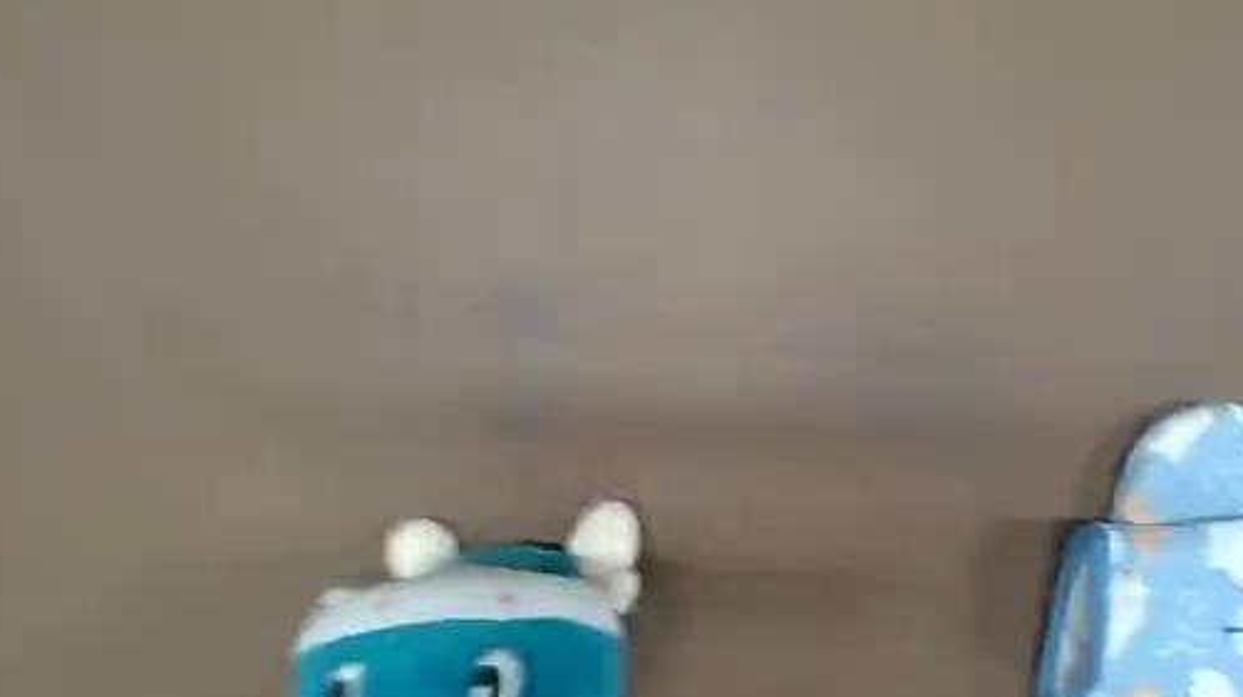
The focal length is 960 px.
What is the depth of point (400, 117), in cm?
48.8
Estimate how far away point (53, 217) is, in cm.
49.1
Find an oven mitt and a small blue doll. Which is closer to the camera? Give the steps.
Oven mitt: pixel (1229, 661), depth ≈ 52.5 cm
Small blue doll: pixel (475, 673), depth ≈ 36.6 cm
Depths: 36.6 < 52.5
Closer: small blue doll
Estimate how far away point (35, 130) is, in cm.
48.2
